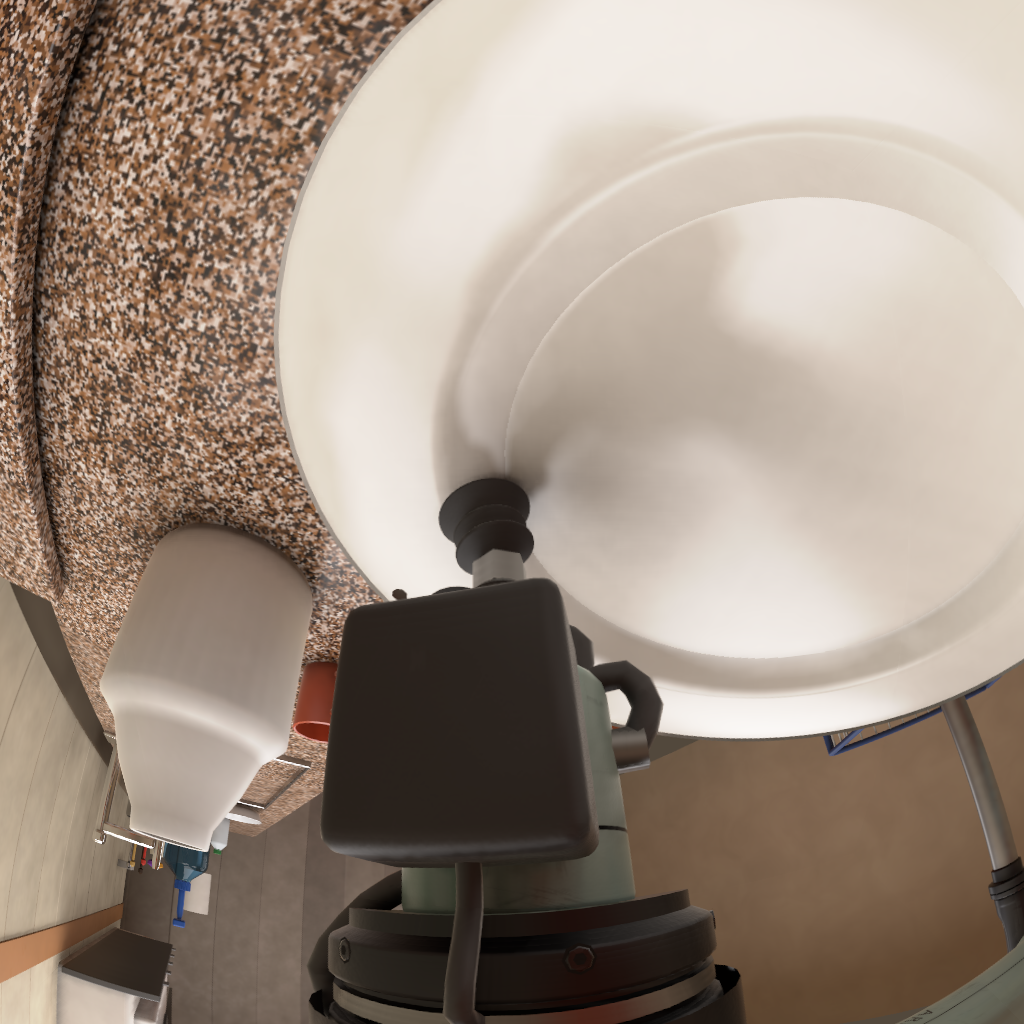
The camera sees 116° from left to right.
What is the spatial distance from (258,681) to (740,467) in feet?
1.388

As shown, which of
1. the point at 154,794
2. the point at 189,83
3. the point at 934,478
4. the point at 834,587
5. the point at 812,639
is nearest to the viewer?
the point at 934,478

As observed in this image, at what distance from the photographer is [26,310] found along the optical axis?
24.4cm

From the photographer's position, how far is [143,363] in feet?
1.052

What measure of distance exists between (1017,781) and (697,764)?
2689mm

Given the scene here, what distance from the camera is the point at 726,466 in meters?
0.111

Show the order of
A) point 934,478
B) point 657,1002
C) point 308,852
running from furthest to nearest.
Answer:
point 308,852, point 934,478, point 657,1002

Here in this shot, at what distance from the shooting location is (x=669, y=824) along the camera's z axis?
3748 millimetres

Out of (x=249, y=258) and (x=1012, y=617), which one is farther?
(x=249, y=258)

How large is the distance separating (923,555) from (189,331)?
438 mm

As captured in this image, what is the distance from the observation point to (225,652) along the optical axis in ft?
1.225

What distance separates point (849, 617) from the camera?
13.8 cm

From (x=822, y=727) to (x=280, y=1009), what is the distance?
364.2 cm

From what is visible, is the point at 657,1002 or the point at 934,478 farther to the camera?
the point at 934,478

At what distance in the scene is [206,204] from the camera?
0.246 metres

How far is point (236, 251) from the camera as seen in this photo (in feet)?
0.898

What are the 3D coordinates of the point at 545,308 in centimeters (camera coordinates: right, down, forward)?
(0.6, -3.9, 9.2)

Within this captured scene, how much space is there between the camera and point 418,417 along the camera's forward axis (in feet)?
0.359

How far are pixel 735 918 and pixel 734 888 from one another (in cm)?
26.4

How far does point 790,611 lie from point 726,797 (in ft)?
14.204

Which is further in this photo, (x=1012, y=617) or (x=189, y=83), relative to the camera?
(x=189, y=83)

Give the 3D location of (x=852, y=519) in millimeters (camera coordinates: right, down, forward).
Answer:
(89, 2, 111)

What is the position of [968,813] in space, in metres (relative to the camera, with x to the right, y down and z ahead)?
(2.775, 1.833, 1.765)
